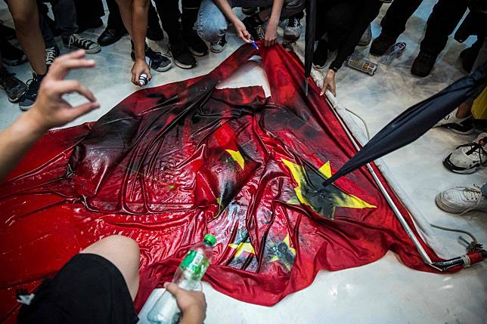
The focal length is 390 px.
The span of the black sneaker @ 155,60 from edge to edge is 0.4 feet.
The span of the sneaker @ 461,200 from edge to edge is 0.4 feet.
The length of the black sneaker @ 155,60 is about 0.9 feet.
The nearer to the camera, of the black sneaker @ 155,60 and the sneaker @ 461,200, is the sneaker.
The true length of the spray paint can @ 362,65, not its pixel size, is 0.6 feet.
